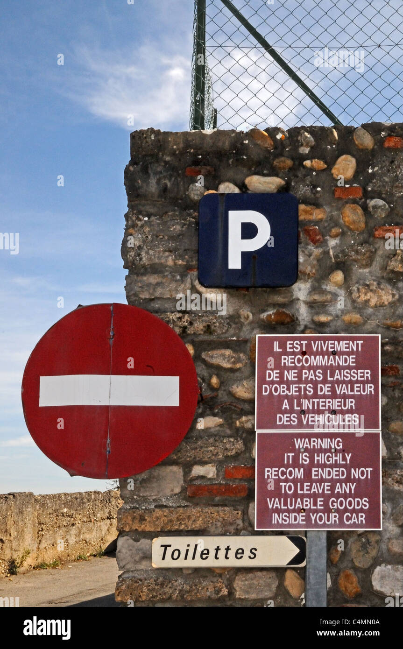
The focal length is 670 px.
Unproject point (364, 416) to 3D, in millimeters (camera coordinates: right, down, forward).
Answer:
(847, 481, 3475)

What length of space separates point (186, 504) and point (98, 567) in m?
5.98

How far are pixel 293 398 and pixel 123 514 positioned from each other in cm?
107

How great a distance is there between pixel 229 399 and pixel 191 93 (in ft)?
6.60

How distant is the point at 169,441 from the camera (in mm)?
3377

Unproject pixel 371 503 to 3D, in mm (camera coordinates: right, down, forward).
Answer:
(876, 920, 3436)

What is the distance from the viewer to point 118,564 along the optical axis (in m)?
3.45

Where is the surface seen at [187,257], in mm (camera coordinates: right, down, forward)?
(-74, -363, 3633)

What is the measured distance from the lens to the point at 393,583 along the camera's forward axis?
3408 millimetres

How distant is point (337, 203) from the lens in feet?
12.0

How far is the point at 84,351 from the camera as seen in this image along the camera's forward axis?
3.43 metres

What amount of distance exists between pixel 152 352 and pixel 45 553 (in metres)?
6.02

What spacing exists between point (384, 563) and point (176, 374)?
1445 millimetres

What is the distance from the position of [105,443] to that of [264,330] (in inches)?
40.1

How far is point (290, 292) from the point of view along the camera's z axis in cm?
359

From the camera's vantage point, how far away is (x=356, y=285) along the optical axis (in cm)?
362

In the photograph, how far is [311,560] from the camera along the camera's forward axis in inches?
133

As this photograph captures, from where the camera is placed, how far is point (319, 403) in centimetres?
348
